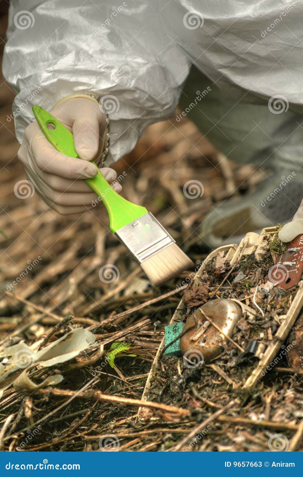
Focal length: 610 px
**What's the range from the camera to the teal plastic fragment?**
roughly 51.0 cm

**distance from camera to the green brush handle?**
roughly 59.0 cm

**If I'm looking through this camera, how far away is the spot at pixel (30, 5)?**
roughly 71.3 cm

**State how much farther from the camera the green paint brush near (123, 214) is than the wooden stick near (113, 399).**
roughly 8.8 cm

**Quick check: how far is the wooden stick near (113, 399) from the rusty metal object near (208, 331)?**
roughly 9.0 cm

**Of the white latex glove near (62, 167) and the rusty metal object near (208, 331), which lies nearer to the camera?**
the rusty metal object

